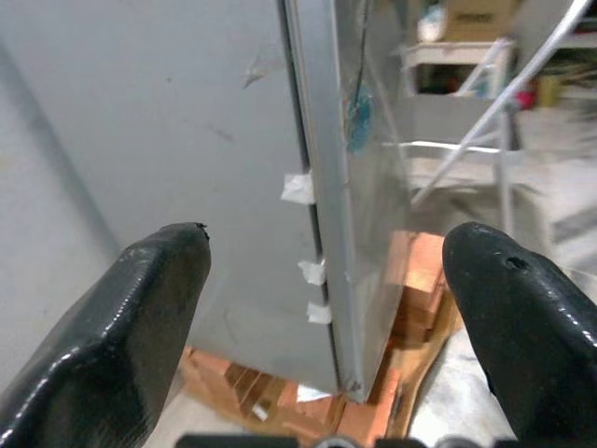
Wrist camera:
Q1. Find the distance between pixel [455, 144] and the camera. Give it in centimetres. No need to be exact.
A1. Close to 92cm.

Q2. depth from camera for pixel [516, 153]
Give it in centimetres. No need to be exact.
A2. The camera is 89cm from pixel [516, 153].

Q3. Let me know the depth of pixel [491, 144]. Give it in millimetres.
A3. Somewhere near 888mm.

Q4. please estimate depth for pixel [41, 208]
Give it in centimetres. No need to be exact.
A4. Maybe 58cm.

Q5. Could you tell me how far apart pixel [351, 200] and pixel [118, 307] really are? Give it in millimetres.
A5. Approximately 357mm.

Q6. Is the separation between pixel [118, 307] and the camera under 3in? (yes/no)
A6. yes

